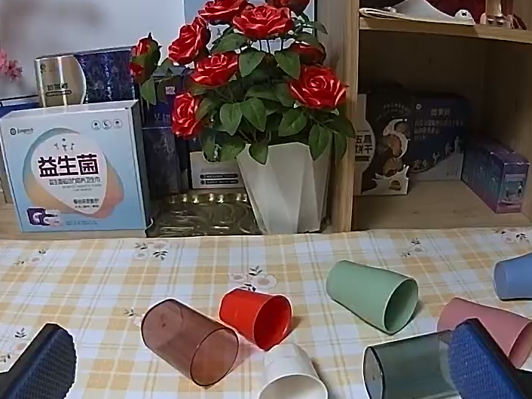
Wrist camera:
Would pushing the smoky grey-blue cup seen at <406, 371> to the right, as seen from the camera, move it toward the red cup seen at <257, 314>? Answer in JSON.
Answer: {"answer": "no"}
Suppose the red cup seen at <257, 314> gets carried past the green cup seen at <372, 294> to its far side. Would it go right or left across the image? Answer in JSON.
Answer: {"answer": "right"}
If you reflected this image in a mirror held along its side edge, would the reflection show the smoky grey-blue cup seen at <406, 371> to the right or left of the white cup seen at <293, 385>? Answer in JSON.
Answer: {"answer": "left"}
